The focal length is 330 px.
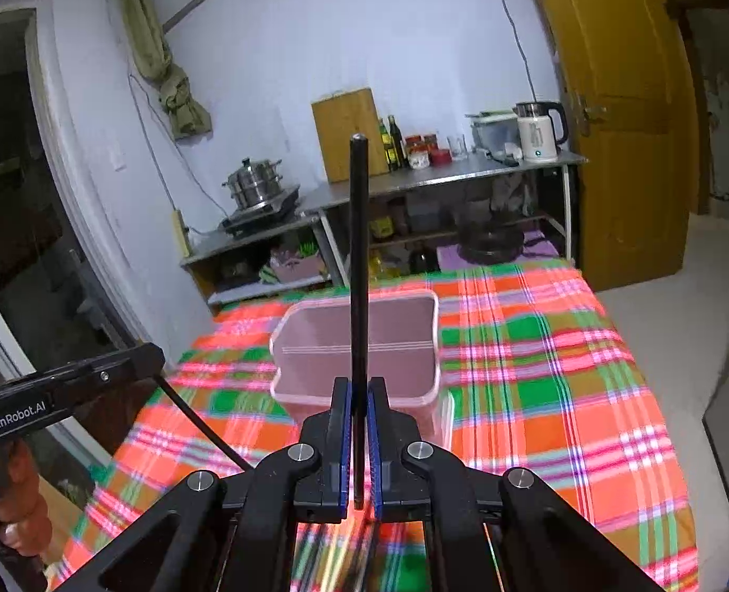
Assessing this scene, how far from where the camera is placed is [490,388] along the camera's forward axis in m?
0.329

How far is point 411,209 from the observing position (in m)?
1.524

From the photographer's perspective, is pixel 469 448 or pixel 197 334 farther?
pixel 197 334

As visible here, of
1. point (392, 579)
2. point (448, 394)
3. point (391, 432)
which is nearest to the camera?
point (391, 432)

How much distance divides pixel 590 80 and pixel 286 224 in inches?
56.48

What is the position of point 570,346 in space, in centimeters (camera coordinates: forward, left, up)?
(33.1, -24.9, -5.9)

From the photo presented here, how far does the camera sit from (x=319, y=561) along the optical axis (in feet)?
0.705

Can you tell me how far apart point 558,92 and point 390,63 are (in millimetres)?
870

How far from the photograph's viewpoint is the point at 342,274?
54.65 inches

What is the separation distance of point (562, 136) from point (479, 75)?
53.2cm

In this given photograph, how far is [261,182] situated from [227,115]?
555 mm

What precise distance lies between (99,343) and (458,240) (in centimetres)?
300.6

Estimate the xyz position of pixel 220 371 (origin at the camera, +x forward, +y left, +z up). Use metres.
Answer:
(0.497, 0.242, -0.125)

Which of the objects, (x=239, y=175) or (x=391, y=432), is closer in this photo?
(x=391, y=432)

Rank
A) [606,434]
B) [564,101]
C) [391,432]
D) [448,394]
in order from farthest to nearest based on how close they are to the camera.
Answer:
1. [564,101]
2. [448,394]
3. [606,434]
4. [391,432]

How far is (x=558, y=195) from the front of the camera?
4.040 ft

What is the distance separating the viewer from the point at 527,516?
5.0 centimetres

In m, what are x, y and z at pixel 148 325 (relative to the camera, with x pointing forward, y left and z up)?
(1.207, 0.957, -0.123)

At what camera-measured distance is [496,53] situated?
1.145 metres

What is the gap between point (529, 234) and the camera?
1.333 meters

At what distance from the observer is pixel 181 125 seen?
4.434 ft

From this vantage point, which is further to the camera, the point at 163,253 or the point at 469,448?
the point at 163,253

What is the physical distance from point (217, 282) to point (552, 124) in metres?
1.697
